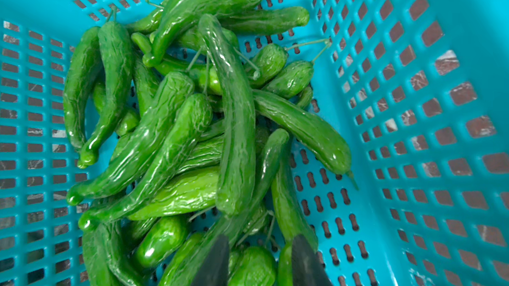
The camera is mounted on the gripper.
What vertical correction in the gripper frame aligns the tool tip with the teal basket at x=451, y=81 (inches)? 2.4 inches up.
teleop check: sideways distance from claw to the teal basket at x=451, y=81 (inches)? 2.7 inches to the right.
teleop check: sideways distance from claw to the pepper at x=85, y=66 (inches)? 5.7 inches to the left.
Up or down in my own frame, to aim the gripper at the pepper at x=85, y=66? Up.
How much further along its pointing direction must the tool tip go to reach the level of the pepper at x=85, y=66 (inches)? About 4.9 inches.
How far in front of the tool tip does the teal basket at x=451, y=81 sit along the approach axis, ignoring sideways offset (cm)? About 1.7 centimetres.
